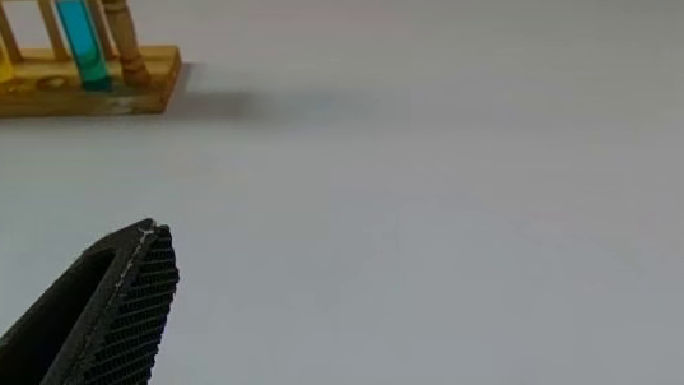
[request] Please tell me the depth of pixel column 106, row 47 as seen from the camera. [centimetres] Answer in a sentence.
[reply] From the viewpoint of this photo, pixel column 106, row 47 is 55.2 centimetres away.
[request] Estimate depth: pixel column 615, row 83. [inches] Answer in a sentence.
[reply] Along the camera's viewing axis, pixel column 615, row 83 is 22.3 inches out.
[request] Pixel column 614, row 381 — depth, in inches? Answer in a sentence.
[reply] From where the picture was taken, pixel column 614, row 381 is about 13.3 inches away.
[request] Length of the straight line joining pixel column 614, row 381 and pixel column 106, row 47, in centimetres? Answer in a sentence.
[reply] Taking depth into account, pixel column 614, row 381 and pixel column 106, row 47 are 37.9 centimetres apart.
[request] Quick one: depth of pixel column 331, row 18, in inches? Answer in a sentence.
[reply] In camera coordinates, pixel column 331, row 18 has a depth of 26.3 inches.
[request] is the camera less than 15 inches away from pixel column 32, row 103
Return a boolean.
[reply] false
